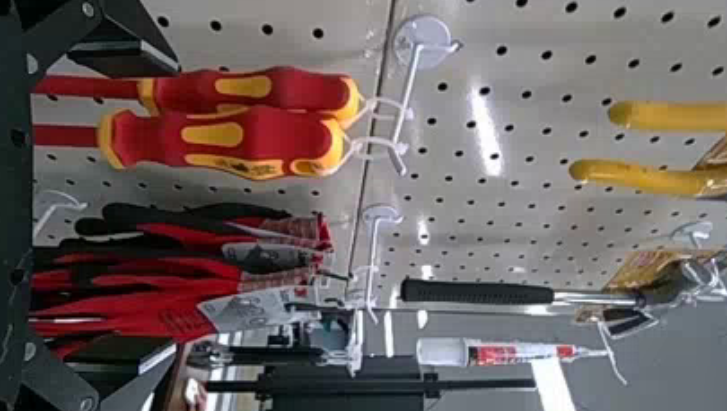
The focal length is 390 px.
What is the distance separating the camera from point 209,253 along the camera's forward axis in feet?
0.955

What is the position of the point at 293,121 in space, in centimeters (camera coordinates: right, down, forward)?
(-2.9, -3.5, 16.0)

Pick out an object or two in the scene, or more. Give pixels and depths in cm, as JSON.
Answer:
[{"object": "red-and-yellow screwdriver", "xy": [221, 140], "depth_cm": 15.6}]

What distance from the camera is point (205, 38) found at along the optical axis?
22.4 centimetres

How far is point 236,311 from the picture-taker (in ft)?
0.962

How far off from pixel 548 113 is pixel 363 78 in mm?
134

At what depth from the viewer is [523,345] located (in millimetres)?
489

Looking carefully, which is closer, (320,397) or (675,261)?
(675,261)

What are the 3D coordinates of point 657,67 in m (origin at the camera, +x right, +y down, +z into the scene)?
(0.188, -0.088, 0.248)

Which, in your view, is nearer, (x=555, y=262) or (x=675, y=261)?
(x=675, y=261)

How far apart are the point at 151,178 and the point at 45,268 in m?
0.097

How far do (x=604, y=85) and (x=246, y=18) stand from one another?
230 millimetres

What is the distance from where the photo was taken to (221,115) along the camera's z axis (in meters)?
0.158

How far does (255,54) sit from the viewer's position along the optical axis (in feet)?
0.765

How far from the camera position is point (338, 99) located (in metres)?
0.178

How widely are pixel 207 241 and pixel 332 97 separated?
0.552 feet

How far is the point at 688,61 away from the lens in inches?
9.66

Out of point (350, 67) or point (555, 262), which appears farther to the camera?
point (555, 262)
